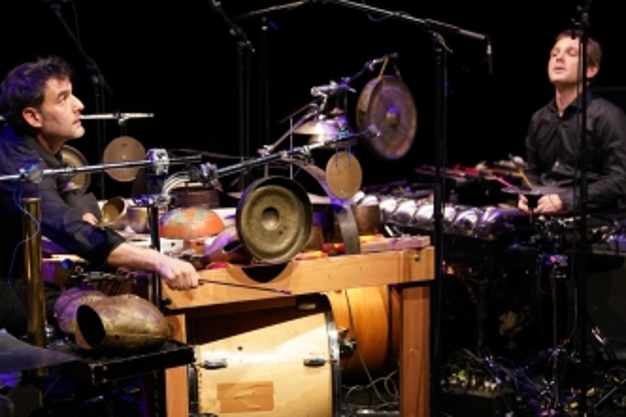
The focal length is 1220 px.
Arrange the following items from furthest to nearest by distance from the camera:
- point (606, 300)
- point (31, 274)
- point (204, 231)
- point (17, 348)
point (606, 300) → point (204, 231) → point (31, 274) → point (17, 348)

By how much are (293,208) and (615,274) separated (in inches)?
135

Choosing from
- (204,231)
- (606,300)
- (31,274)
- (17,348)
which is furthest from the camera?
(606,300)

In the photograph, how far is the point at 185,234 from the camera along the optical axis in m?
5.36

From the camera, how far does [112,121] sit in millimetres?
7651

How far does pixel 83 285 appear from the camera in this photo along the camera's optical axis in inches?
201

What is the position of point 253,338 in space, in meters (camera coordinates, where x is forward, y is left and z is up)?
(5.21, 0.25, -0.56)

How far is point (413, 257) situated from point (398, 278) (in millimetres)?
122

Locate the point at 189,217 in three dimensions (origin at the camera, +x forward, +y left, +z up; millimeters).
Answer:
(5396, 548, -42)

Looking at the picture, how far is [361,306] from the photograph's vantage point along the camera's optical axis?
6.62m

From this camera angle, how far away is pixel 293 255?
5187 mm

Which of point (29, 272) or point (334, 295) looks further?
point (334, 295)

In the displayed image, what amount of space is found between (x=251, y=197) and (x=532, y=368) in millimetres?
2542

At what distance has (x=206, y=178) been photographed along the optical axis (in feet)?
15.4

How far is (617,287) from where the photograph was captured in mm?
7938

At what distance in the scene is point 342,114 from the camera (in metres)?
6.12

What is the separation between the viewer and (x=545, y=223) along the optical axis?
20.1 ft

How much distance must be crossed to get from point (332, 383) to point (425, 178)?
12.1ft

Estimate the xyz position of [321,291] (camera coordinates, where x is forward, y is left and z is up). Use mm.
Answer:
(5373, -37, -366)

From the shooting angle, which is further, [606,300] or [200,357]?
[606,300]

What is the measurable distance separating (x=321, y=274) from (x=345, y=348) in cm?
38

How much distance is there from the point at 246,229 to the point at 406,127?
1.22 meters
